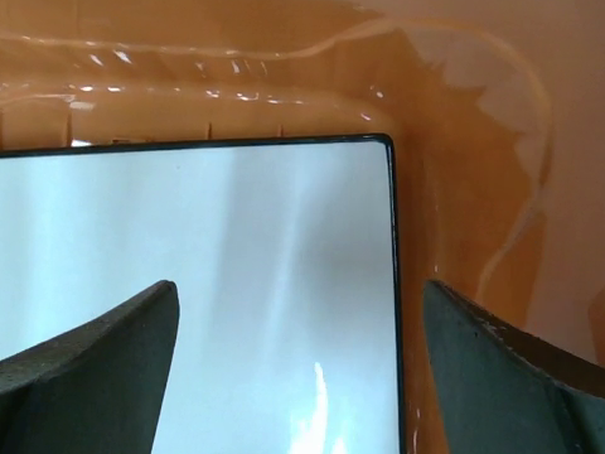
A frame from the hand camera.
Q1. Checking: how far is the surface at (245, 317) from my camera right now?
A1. 20.5 cm

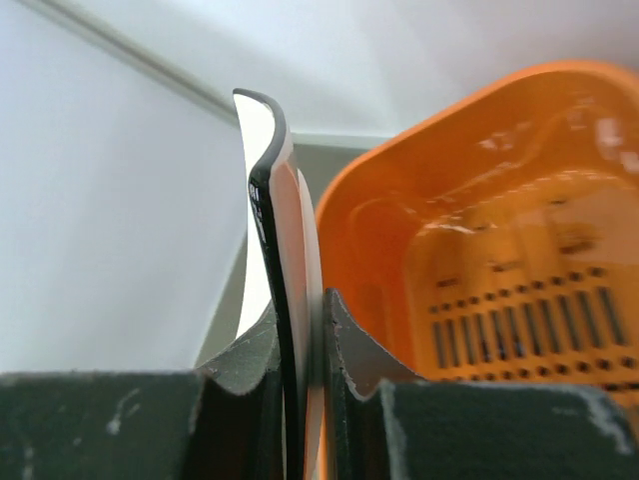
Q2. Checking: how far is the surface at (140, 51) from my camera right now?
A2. 63.8 cm

